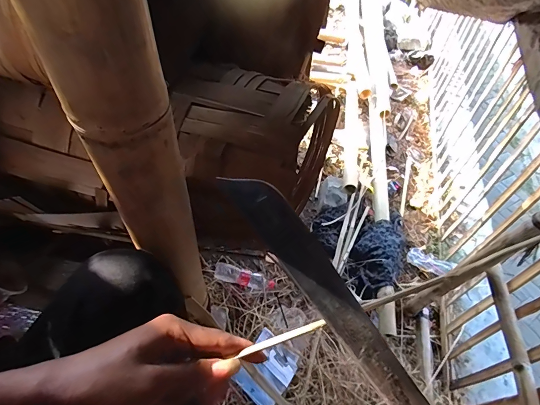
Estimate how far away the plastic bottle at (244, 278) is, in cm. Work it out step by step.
Edges: (215, 269), (274, 286)
Physical size: about 22.9 cm
Apparent size = sqrt((274 - 215)^2 + (286 - 269)^2) = 61 px
Focal length: about 340 px
Distance from the camera = focal length * physical size / apparent size = 340 * 22.9 / 61 = 127.6 cm
